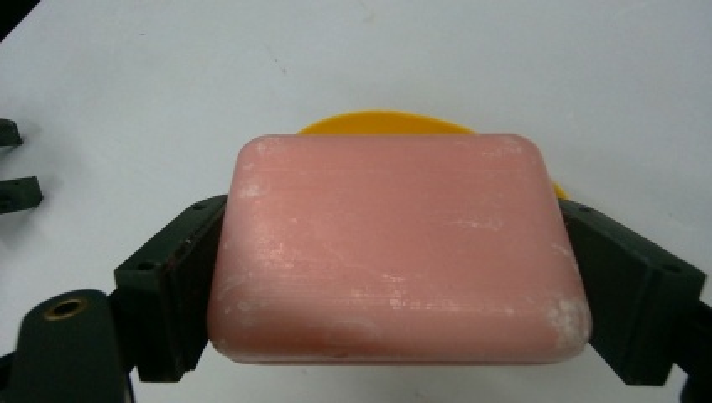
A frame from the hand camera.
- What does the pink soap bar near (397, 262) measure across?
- about 4.9 centimeters
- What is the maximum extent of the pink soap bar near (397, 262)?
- about 7.0 centimeters
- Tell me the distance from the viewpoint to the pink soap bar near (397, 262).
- about 7.0 centimeters
